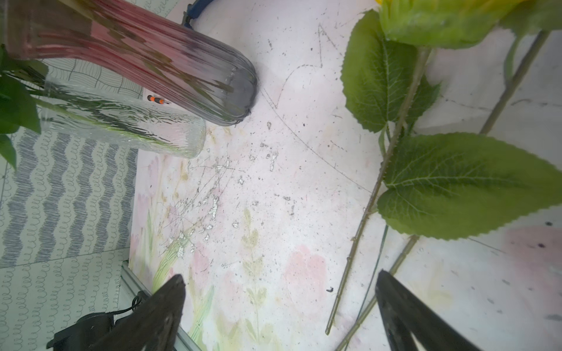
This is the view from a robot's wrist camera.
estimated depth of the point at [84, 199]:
58.6 cm
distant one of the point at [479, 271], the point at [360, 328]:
The point at [360, 328]
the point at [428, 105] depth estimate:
15.1 cm
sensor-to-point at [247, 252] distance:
27.5 cm
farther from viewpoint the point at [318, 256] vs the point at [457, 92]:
The point at [318, 256]
